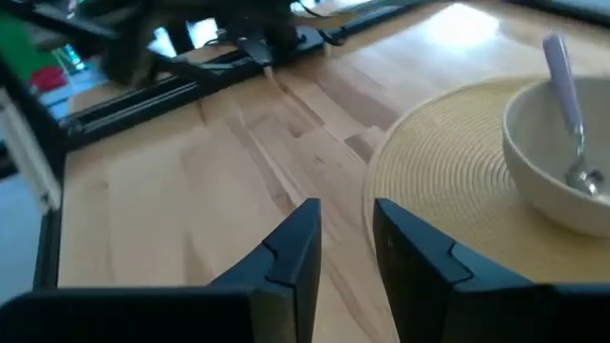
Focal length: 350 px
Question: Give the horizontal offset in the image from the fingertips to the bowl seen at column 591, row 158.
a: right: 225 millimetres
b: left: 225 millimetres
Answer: a

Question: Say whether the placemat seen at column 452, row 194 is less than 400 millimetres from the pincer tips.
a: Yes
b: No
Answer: a

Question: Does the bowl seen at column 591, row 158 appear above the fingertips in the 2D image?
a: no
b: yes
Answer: b

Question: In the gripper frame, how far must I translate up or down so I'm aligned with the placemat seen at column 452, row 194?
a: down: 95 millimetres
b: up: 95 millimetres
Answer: a

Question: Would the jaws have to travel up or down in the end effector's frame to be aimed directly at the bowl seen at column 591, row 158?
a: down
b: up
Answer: a

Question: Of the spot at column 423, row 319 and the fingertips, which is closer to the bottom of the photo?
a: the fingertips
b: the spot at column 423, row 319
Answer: b

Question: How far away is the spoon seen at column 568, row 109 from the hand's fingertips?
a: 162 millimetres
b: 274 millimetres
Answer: b

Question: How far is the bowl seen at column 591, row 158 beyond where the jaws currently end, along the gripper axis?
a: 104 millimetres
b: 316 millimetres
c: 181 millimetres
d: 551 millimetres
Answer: c

